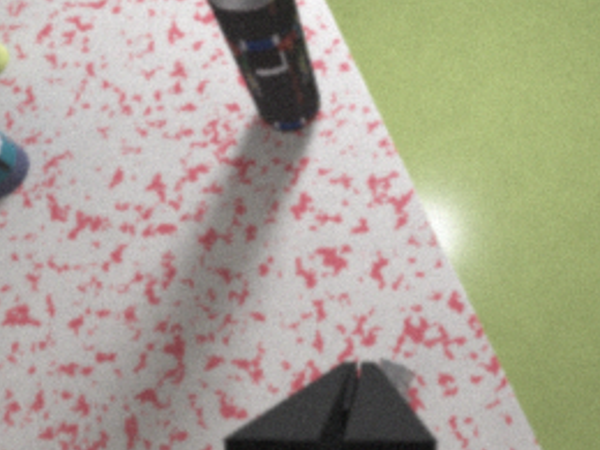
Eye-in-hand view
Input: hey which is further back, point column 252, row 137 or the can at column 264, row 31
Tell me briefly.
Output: I'd go with point column 252, row 137.
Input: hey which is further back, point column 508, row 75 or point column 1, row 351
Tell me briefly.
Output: I'd go with point column 508, row 75.
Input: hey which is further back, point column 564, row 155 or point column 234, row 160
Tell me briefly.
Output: I'd go with point column 564, row 155.
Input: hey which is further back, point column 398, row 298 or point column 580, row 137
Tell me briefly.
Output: I'd go with point column 580, row 137.
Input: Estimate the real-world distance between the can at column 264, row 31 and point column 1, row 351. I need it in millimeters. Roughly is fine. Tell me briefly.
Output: Estimated: 297 mm.
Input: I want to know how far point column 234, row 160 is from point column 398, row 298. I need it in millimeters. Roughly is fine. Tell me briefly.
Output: Straight line: 177 mm.
